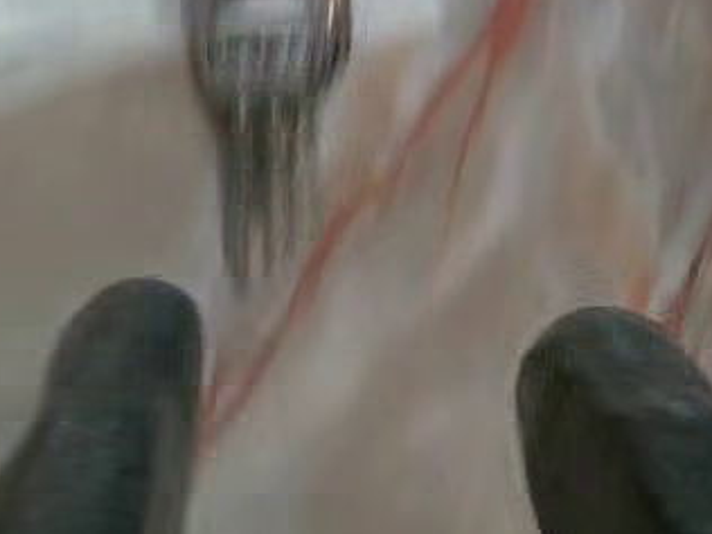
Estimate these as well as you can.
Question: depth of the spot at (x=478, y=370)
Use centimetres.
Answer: About 21.1 centimetres

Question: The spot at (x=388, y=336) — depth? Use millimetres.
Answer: About 181 millimetres

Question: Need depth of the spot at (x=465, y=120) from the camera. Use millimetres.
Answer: About 186 millimetres

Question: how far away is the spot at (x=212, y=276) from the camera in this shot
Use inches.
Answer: About 5.5 inches

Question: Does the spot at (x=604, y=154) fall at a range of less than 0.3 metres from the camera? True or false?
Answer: True

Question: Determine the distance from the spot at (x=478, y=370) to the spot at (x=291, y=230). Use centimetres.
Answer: About 7.7 centimetres

